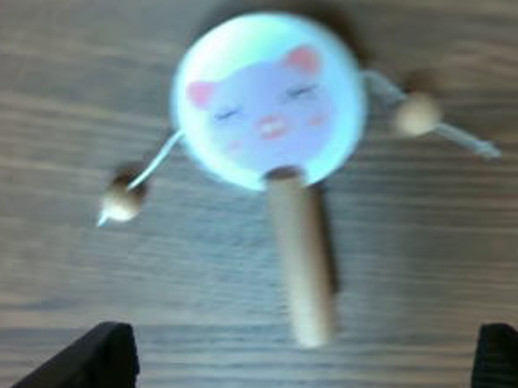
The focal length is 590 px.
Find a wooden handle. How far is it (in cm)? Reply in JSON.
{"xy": [294, 203], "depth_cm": 16.4}
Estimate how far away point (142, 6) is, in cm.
15.6
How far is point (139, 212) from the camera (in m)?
0.18
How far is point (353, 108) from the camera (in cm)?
15.4
